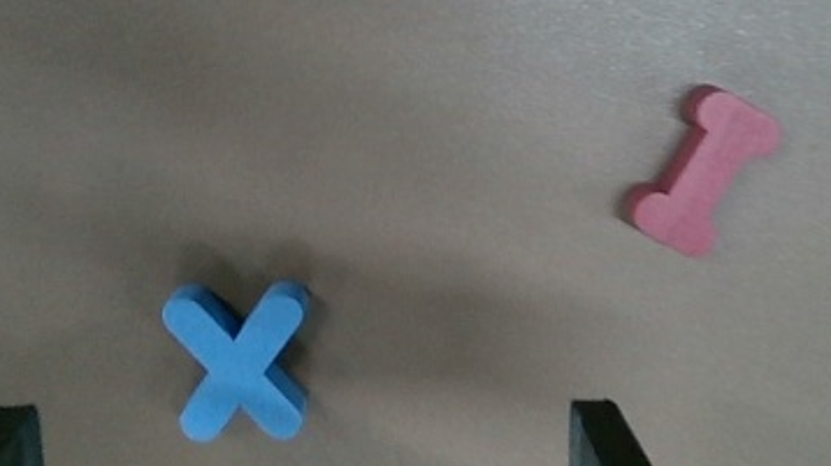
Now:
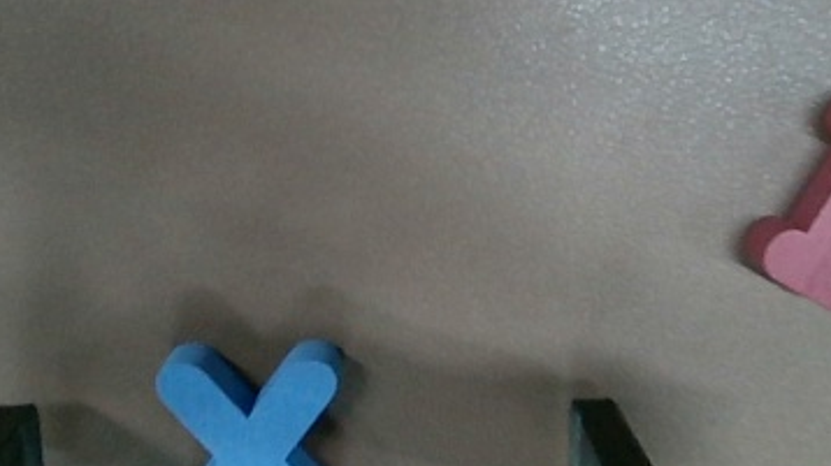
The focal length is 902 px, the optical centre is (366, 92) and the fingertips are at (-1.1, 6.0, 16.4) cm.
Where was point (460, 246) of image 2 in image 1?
[401, 204]
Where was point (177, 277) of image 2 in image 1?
[179, 230]
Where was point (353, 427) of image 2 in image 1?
[318, 344]
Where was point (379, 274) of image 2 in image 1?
[337, 227]
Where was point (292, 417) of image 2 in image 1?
[268, 341]
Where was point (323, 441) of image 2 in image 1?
[293, 358]
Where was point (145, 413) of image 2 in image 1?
[155, 336]
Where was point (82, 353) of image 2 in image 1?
[104, 290]
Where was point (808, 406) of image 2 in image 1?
[676, 332]
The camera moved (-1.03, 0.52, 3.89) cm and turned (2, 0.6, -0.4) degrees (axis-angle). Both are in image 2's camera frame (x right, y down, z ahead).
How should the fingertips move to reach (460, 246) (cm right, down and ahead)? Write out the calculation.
Same point in image 1: (401, 204)
Lens distortion: small
Without the rotation = (401, 204) rotated by (-2, -0.6, 0.4) degrees = (391, 236)
Shift in x = 391 - 460 = -69 px
Pixels from centre = 391 - 366 = 25 px
Depth = (focal length * move right - pixels from centre * move ahead) / shift = (902 * (-1.03) - 25 * 3.89) / (-69) = (-929.06 - 97.25) / (-69) = -1026.31 / (-69) = 14.9 cm
Right of the camera = (x - centre x) * depth / focal length = (460 - 366) * 14.9 / 902 = 1.6 cm
Down from the camera = (y - centre y) * depth / focal length = (246 - 92) * 14.9 / 902 = 2.5 cm
Offset = (right, down, depth) - fingertips = (1.6, 2.5, 14.9) - (-1.1, 6.0, 16.4) = (2.7, -3.5, -1.5) cm
Between the fingers? no
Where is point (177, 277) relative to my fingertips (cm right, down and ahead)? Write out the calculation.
Same point in image 1: (179, 230)
Lens distortion: small, but there's too little parallax to triangulate reliably
Estimated depth ≈ 14.5 cm
Right of the camera = (x - centre x) * depth / focal length = (177 - 366) * 14.5 / 902 = -3.0 cm
Down from the camera = (y - centre y) * depth / focal length = (277 - 92) * 14.5 / 902 = 3.0 cm
Offset = (right, down, depth) - fingertips = (-3.0, 3.0, 14.5) - (-1.1, 6.0, 16.4) = (-1.9, -3.0, -1.9) cm
Between the fingers? no
